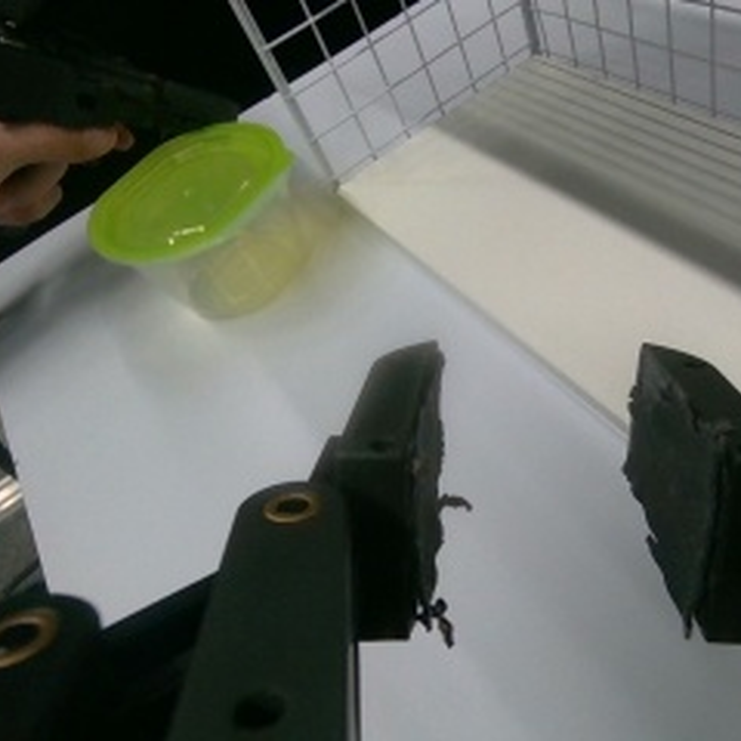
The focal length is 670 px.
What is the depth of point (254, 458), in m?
0.29
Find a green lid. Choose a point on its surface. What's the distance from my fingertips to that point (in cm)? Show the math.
Where the fingertips would meet: pixel (524, 409), depth ≈ 11.2 cm
Green lid: pixel (192, 192), depth ≈ 35.1 cm
Forward = object depth - fingertip depth = 35.1 - 11.2 = 23.9 cm
Right of the fingertips ≈ -15.5 cm
Down from the fingertips ≈ -9.9 cm
Distance = √(forward² + right² + down²) = √(23.9² + (-15.5)² + (-9.9)²) = 30.2 cm
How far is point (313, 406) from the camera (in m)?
0.30
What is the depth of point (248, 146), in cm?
34.7
